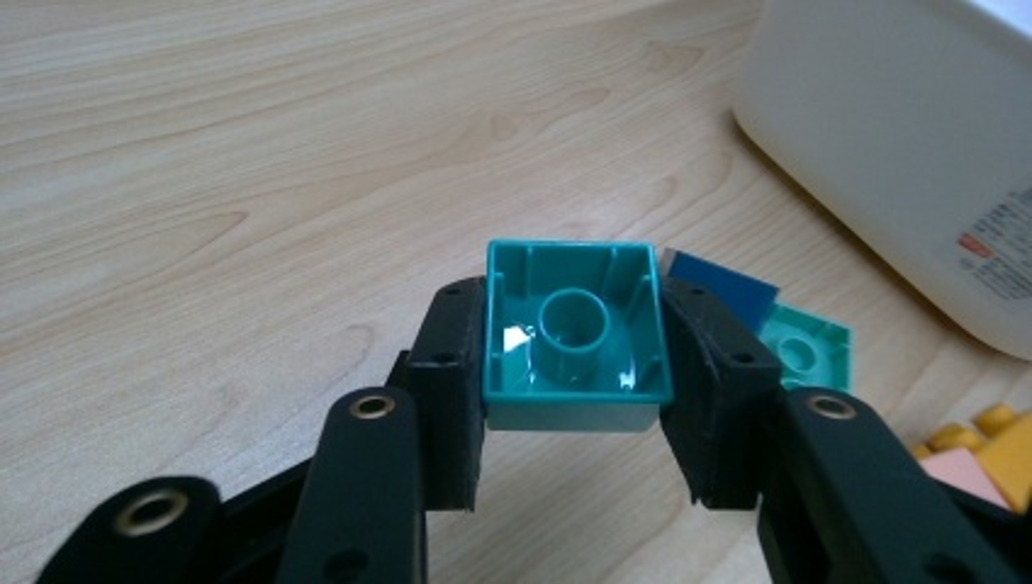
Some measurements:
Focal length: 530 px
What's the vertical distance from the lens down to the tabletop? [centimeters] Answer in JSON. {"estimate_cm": 15.1}
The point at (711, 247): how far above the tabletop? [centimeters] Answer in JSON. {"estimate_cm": 0.0}
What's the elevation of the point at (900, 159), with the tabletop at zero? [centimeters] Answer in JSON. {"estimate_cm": 4.4}
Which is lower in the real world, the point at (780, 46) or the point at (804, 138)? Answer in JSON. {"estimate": "point at (804, 138)"}
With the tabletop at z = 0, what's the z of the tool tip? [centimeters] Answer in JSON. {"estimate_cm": 5.2}
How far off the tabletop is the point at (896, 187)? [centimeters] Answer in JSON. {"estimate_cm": 3.5}
